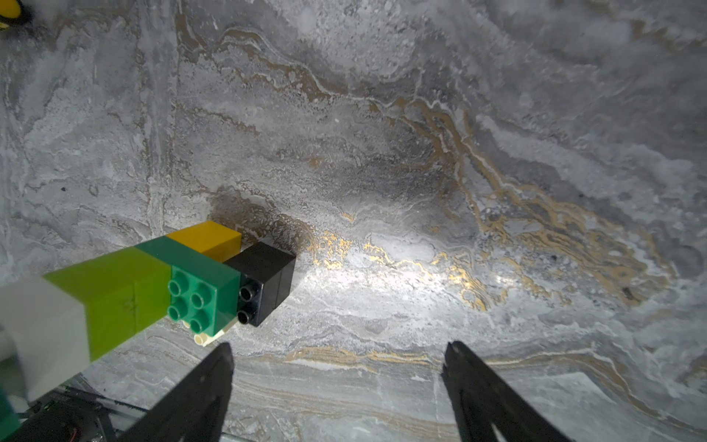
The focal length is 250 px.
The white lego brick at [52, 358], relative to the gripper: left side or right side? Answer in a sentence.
Compared with the jaws, the white lego brick at [52, 358] is off to the left.

